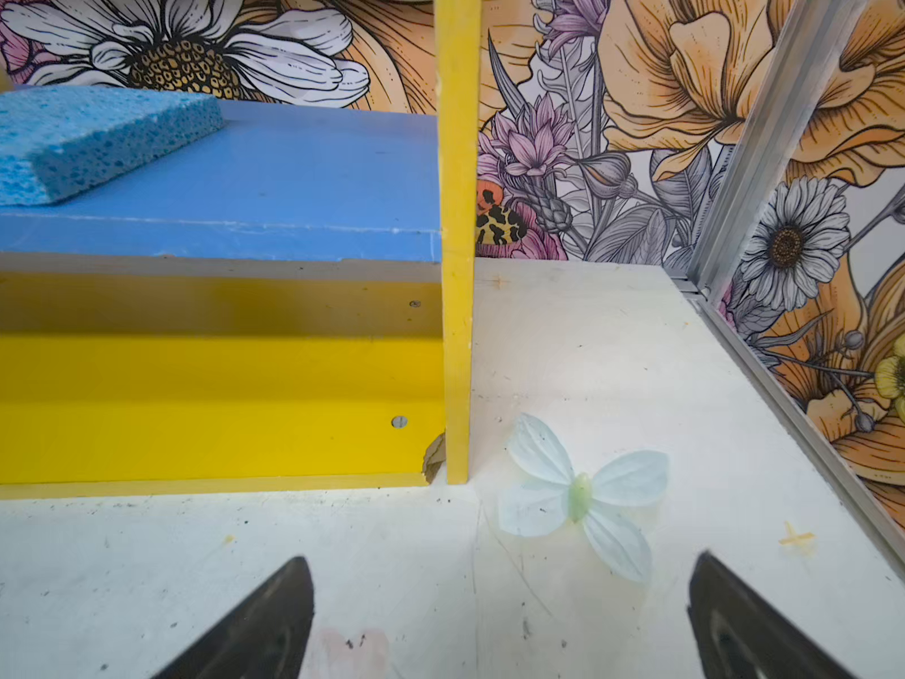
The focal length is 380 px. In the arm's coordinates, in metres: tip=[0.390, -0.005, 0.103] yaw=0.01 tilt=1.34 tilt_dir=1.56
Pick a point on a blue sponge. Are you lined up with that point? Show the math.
Blue sponge: pixel (53, 140)
Where the gripper would land, going straight down: below the image
Error right in the image ≈ -0.148 m
Error up in the image ≈ 0.099 m
Image right, in the arm's axes = (cos(yaw), sin(yaw)) = (cos(0.01), sin(0.01)) = (1.000, 0.010)
Image up, in the arm's axes = (-sin(yaw), cos(yaw)) = (-0.010, 1.000)
Move = error right × image right + error up × image up = -0.148 × (1.000, 0.010) + 0.099 × (-0.010, 1.000) = (-0.149, 0.098) m
Goal = tip + move = (0.390, -0.005) + (-0.149, 0.098) = (0.241, 0.093) m
Distance to move = √((-0.149)² + 0.098²) = 0.178 m
Lined up (within 0.02 m)? 0.178 ≥ 0.02, so no
